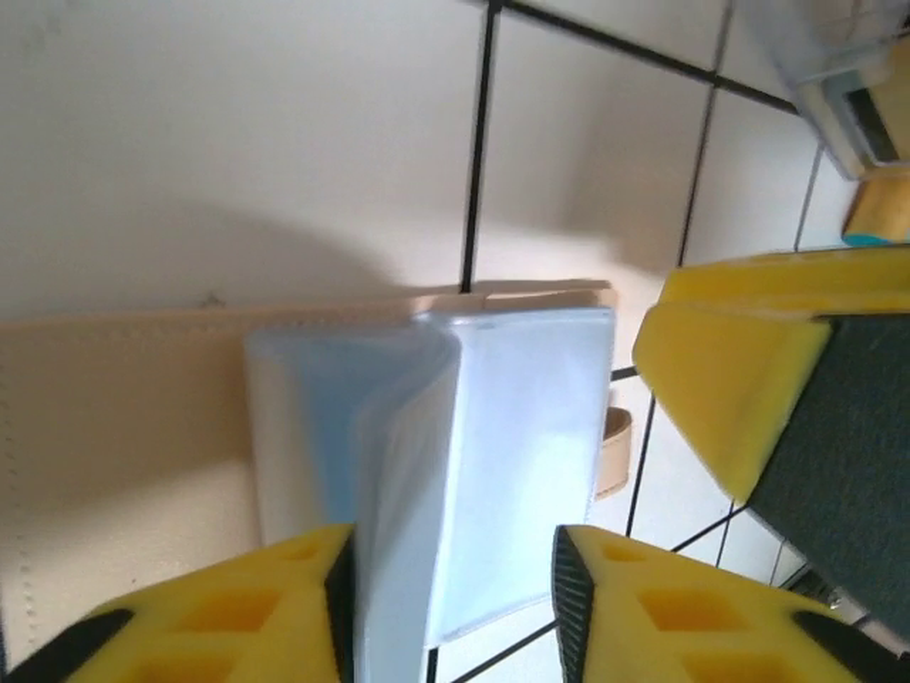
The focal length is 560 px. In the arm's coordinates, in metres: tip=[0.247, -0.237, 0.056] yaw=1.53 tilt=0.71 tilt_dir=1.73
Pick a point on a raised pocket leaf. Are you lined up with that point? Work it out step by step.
Raised pocket leaf: at (404, 512)
Going straight down, the gripper lands at: (404, 505)
Error right in the image ≈ 0.001 m
Error up in the image ≈ -0.003 m
Image right, in the arm's axes = (cos(yaw), sin(yaw)) = (cos(1.53), sin(1.53)) = (0.041, 0.999)
Image up, in the arm's axes = (-sin(yaw), cos(yaw)) = (-0.999, 0.041)
Move = error right × image right + error up × image up = 0.001 × (0.041, 0.999) + (-0.003) × (-0.999, 0.041) = (0.003, 0.001) m
Target = tip + move = (0.247, -0.237) + (0.003, 0.001) = (0.250, -0.236) m
Length of the move = √(0.003² + 0.001²) = 0.003 m
Lined up (within 0.02 m)? 0.003 < 0.02, so yes
